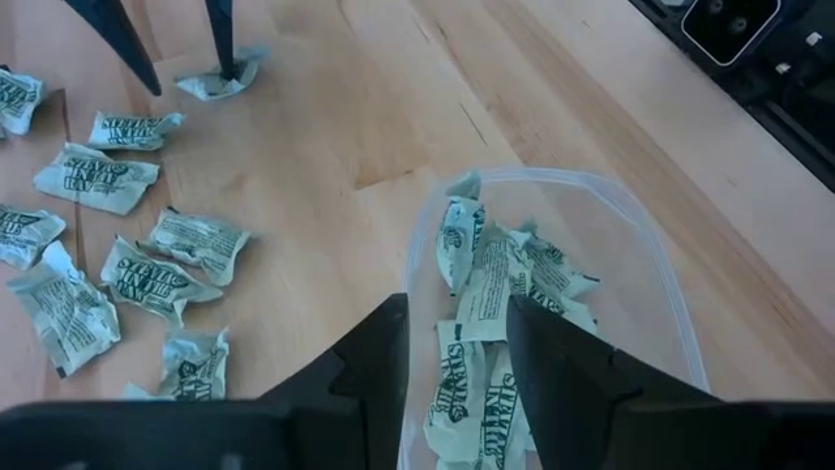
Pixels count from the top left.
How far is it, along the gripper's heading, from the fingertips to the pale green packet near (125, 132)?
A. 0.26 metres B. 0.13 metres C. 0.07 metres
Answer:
B
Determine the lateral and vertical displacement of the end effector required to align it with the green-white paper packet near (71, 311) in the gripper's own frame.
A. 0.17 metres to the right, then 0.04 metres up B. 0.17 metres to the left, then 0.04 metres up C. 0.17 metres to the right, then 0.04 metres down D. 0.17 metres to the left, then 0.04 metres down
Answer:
D
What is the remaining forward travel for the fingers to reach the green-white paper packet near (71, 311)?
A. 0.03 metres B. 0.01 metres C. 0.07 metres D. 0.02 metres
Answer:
C
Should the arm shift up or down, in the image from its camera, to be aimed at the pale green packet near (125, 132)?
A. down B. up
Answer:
B
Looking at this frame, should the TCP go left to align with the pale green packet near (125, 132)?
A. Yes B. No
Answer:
A
